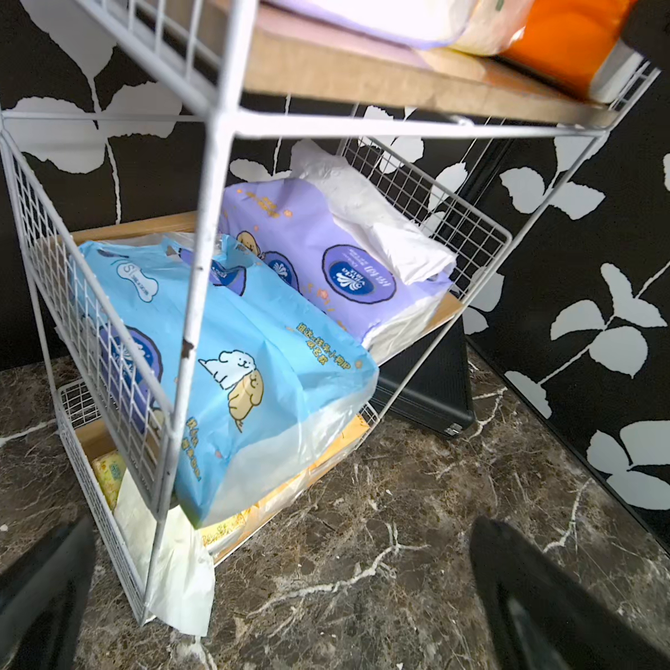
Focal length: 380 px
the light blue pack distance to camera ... 6 inches
